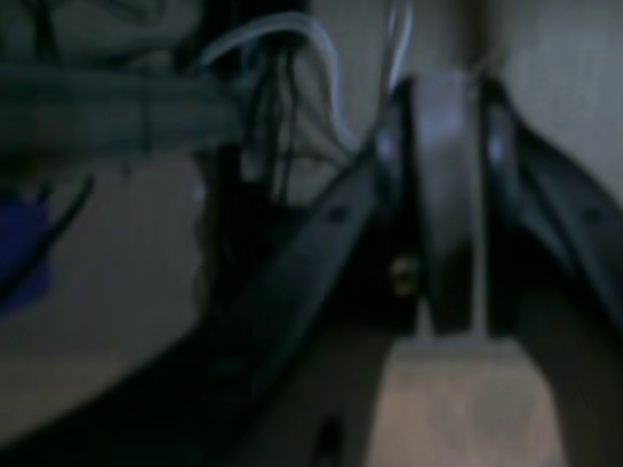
- How long would a straight line from the spot at (372,9) to the spot at (507,410) be in meters? Use a full sentence.
- Going straight from the spot at (372,9) to the spot at (507,410) covers 0.561 m.
- what depth is the spot at (588,93) at
I need it in meters. Use a full sentence.
- From the viewpoint of this photo, the spot at (588,93) is 0.654 m away.
- If I drew a straight line from the spot at (71,38) to the spot at (297,5), how long would it be in meters? Use a full sentence.
- The segment joining the spot at (71,38) and the spot at (297,5) has a length of 0.233 m.
- Is the spot at (520,418) or the spot at (297,5) the nearer one? Use a full sentence.
- Of the two, the spot at (520,418) and the spot at (297,5), the one nearest the camera is the spot at (297,5).
- what depth is the spot at (372,9) at
I need it in meters. Use a full sentence.
- The spot at (372,9) appears at a camera distance of 0.660 m.
- From where this photo was taken, how far away is the spot at (71,38) in meters? Use a full sentence.
- The spot at (71,38) is at a depth of 0.699 m.
- How far off is the spot at (507,410) from whoever took this picture in meters? Use a full sentence.
- From where the picture was taken, the spot at (507,410) is about 0.838 m away.
